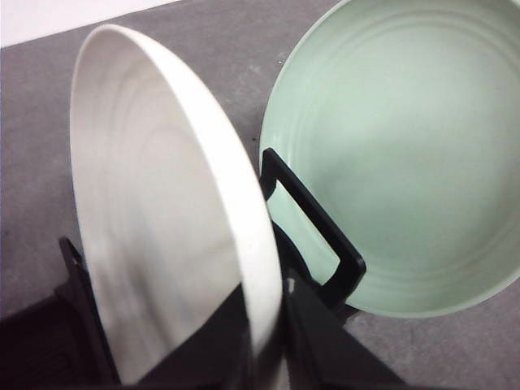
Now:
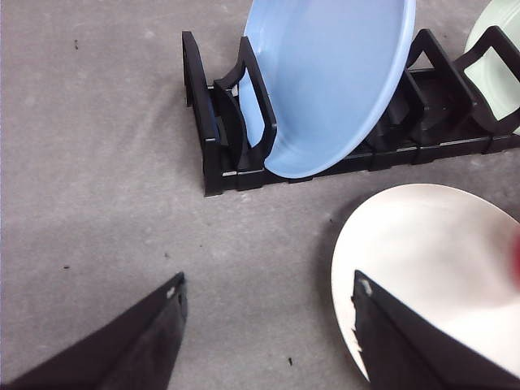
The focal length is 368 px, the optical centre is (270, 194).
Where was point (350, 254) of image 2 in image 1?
out of view
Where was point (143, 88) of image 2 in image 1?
out of view
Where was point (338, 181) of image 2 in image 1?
out of view
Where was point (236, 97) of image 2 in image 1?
out of view
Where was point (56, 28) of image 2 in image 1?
out of view
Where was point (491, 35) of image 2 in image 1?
[269, 165]
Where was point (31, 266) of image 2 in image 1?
out of view
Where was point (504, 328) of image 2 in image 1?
out of view
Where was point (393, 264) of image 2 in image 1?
out of view
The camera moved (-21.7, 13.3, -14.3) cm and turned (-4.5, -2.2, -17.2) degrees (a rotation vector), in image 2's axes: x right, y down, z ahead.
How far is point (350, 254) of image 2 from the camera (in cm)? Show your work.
Match in image 1: out of view, so can't triangulate
Depth by eye ~ 30.5 cm
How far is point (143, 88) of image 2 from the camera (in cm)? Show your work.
Match in image 1: out of view, so can't triangulate
Depth by eye ~ 38.4 cm
